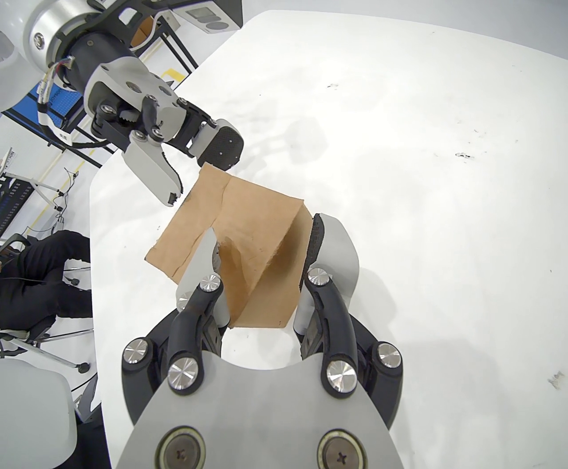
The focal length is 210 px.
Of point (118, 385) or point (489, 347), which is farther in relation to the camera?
point (118, 385)

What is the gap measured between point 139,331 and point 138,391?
0.226m

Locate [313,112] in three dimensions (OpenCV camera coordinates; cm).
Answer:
(5.2, -14.2, 26.0)

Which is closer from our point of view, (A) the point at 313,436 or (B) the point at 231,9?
(A) the point at 313,436

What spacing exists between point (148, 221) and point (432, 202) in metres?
0.351

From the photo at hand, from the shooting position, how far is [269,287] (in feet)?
0.390

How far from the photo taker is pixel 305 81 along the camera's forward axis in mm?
292

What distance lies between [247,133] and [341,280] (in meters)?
0.272

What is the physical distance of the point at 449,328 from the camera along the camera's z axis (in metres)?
0.128

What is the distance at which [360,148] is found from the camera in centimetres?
21.0

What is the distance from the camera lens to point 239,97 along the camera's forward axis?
351 millimetres

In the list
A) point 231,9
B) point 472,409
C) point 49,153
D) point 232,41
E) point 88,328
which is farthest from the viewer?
point 49,153

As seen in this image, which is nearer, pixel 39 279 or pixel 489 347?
pixel 489 347

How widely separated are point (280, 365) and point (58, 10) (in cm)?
31.2

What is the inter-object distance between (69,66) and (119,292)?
0.840 ft

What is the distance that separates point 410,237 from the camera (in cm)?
15.9

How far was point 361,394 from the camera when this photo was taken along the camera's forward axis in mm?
54

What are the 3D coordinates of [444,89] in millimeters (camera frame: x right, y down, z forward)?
(167, -134, 192)

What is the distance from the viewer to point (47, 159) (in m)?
2.416

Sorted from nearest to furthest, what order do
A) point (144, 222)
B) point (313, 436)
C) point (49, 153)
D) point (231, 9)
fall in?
point (313, 436), point (231, 9), point (144, 222), point (49, 153)

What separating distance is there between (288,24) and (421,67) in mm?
296

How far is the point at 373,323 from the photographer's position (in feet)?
0.485

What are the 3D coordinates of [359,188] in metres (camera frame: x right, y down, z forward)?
(0.079, -0.037, 0.194)
